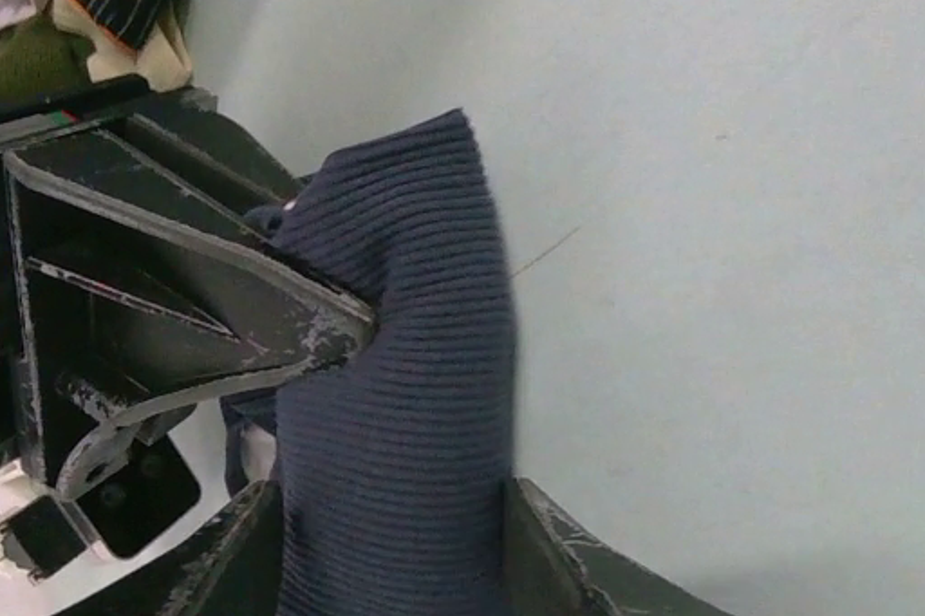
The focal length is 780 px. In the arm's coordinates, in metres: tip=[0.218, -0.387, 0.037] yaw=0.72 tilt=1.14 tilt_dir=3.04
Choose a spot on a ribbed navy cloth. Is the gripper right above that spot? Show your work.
Ribbed navy cloth: at (396, 421)
Going straight down, the gripper lands at: (398, 494)
Error right in the picture: about -0.001 m
Error up in the picture: about 0.014 m
Picture right, in the arm's axes = (cos(yaw), sin(yaw)) = (cos(0.72), sin(0.72)) = (0.752, 0.659)
Picture up, in the arm's axes = (-sin(yaw), cos(yaw)) = (-0.659, 0.752)
Move = error right * picture right + error up * picture up = -0.001 * (0.752, 0.659) + 0.014 * (-0.659, 0.752) = (-0.010, 0.010) m
New position = tip + move = (0.218, -0.387) + (-0.010, 0.010) = (0.208, -0.377) m
Length of the move = sqrt((-0.010)^2 + 0.010^2) = 0.014 m
Lined up (within 0.02 m)? 0.014 < 0.02, so yes
